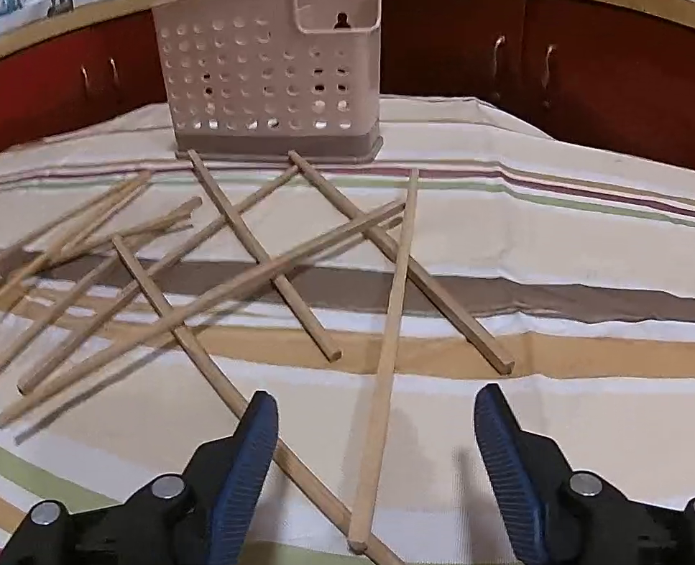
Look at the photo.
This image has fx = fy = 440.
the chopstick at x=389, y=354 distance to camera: 7.2 inches
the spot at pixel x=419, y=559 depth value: 4.5 inches
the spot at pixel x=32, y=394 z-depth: 6.5 inches
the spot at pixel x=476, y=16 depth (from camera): 22.6 inches
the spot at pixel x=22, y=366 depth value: 7.1 inches
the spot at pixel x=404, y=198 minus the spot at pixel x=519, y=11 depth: -9.6 inches
